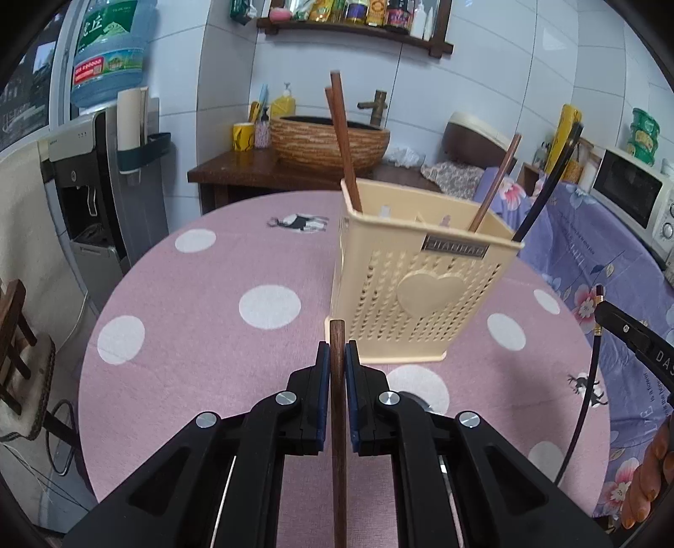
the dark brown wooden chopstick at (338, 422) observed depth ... 11.1 cm
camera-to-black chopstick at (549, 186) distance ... 13.5 cm
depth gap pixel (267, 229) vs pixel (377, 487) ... 26.1 cm
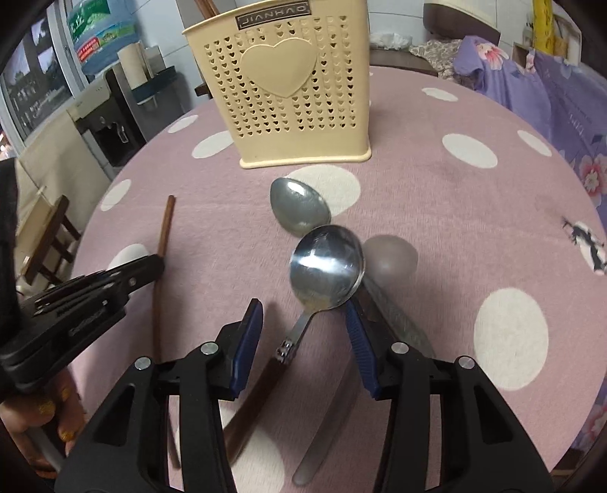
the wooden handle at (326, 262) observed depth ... 12.0 cm
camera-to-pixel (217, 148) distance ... 26.9 cm
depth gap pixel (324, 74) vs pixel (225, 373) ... 7.0 cm
